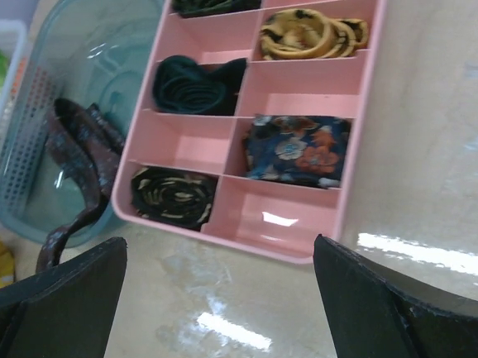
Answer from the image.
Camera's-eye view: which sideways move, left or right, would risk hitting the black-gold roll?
left
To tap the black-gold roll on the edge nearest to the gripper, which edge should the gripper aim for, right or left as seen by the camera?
right
